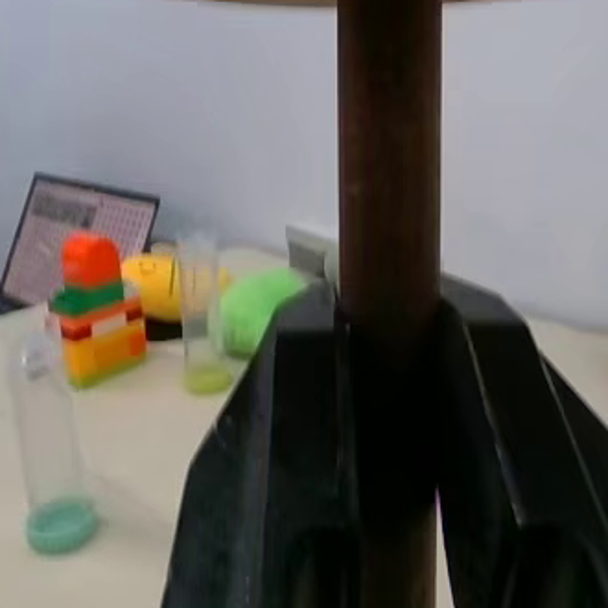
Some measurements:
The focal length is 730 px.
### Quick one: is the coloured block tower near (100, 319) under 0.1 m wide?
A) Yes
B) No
A) Yes

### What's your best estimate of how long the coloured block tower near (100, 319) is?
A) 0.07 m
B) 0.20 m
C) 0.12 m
C) 0.12 m

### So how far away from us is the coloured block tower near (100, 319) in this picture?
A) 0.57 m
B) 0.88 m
A) 0.57 m

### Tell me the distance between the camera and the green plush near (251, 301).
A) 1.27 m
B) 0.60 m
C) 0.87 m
B) 0.60 m

